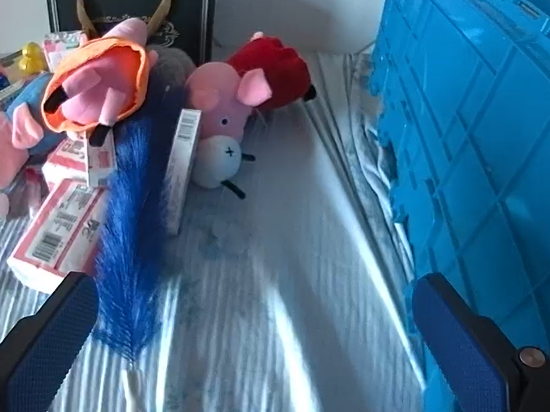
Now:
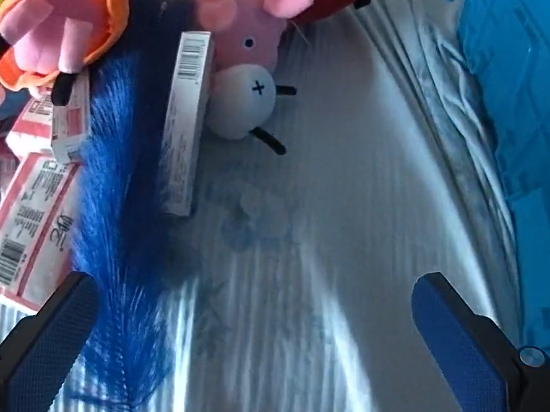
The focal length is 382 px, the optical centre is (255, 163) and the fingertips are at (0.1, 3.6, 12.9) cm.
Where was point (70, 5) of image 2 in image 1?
[112, 79]
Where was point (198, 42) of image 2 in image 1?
[192, 117]
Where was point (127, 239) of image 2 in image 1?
[138, 238]
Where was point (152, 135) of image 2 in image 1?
[158, 174]
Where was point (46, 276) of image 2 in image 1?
[78, 257]
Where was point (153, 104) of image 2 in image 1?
[159, 154]
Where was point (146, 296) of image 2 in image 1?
[147, 279]
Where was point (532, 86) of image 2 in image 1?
[407, 150]
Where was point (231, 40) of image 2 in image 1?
[213, 118]
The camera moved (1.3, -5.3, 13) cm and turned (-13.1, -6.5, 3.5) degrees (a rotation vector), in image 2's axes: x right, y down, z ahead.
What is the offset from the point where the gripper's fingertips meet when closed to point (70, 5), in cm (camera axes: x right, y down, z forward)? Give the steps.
Same point in image 1: (112, 79)
Lens distortion: too large to triangulate
Estimated depth ≈ 22.3 cm
Right of the camera ≈ -12.6 cm
Down from the camera ≈ -10.8 cm
From the fingertips = (right, down, depth) - fingertips = (-12.6, -10.8, 22.3) - (0.1, 3.6, 12.9) = (-12.7, -14.4, 9.4) cm
Would closing now pinch that exact spot? no
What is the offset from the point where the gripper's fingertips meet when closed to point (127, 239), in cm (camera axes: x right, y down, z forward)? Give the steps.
Same point in image 1: (138, 238)
Lens distortion: small
Without the rotation = (138, 238) rotated by (13.1, 6.5, -3.5) degrees = (188, 154)
Shift in y = 154 - 239 = -85 px
Pixels from centre = 154 - 163 = -9 px
Depth = (focal length · move down - pixels from centre · move ahead) / shift = (382 · (-5.3) - (-9) · 13) / (-85) = (-2024.6 - (-117)) / (-85) = -1907.6 / (-85) = 22.4 cm
Right of the camera ≈ -8.0 cm
Down from the camera ≈ 4.7 cm
From the fingertips = (right, down, depth) - fingertips = (-8.0, 4.7, 22.4) - (0.1, 3.6, 12.9) = (-8.1, 1.1, 9.5) cm
Would closing now pinch that exact spot? no
